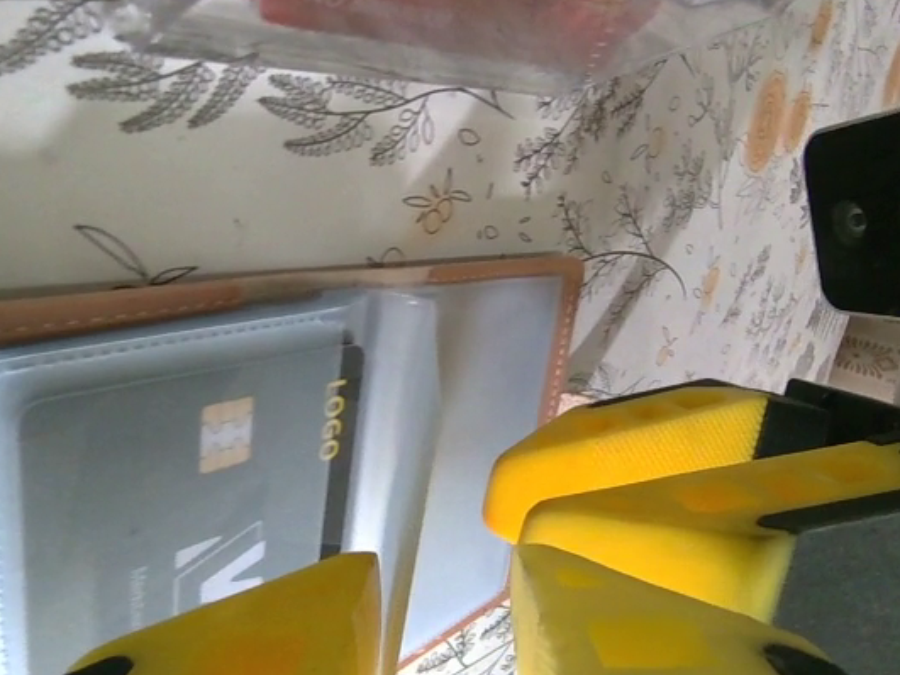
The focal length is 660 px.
Is the dark credit card @ 207,482 leftwards compared to the claw? Yes.
Is the dark credit card @ 207,482 higher or lower than the gripper's aim point in the wrist camera, and by what distance? Answer in cm. Estimate: 0.9 cm up.
would 2 cm of forward travel leave the gripper short of the dark credit card @ 207,482 No.
